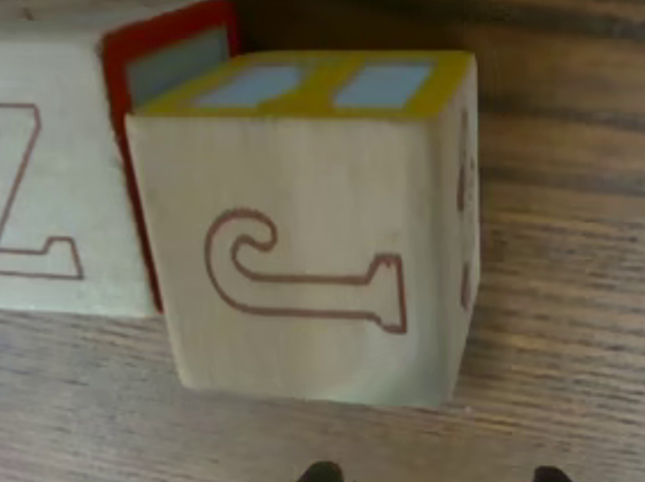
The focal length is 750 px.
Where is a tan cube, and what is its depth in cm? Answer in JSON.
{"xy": [308, 152], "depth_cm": 6.6}
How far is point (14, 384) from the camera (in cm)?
12.7
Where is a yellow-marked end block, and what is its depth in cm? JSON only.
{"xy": [278, 83], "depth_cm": 7.8}
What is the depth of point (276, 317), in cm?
7.3
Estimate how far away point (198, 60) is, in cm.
8.4
